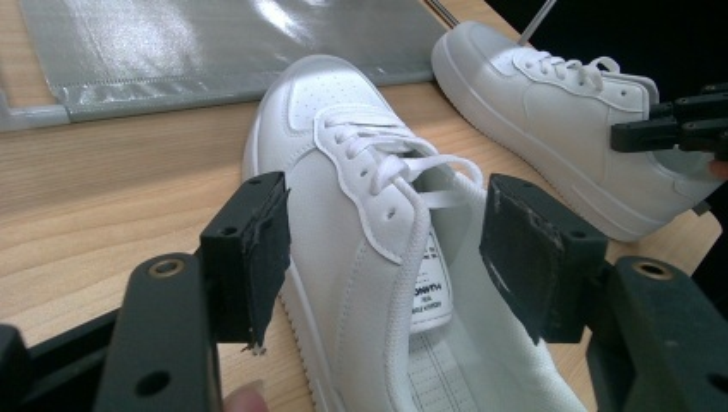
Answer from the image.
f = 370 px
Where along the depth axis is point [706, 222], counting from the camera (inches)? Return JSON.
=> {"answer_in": 18.1}
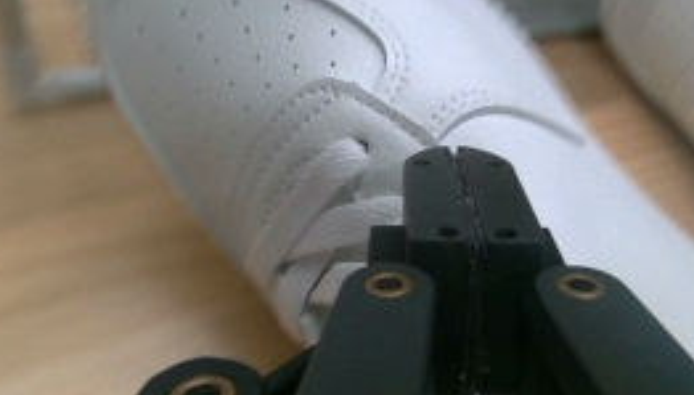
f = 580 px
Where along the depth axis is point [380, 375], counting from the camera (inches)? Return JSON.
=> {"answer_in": 2.4}
